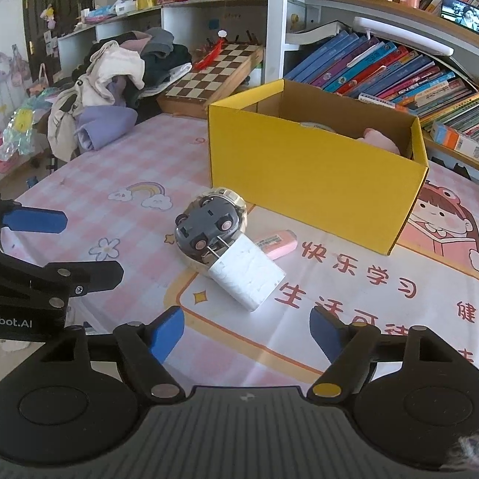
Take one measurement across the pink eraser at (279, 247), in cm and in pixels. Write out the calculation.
Actual size: about 2.5 cm
Opposite edges: (273, 234), (283, 255)
Size in pixels = sqrt((283 - 273)^2 + (255 - 234)^2) = 23 px
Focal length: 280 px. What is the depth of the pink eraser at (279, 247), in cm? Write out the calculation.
Depth = focal length * actual size / size in pixels = 280 * 2.5 / 23 = 30.4 cm
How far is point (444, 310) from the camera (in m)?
0.237
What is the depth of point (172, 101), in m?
0.553
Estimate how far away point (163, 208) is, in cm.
33.3
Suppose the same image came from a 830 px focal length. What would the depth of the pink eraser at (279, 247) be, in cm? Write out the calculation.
Depth = focal length * actual size / size in pixels = 830 * 2.5 / 23 = 90.2 cm
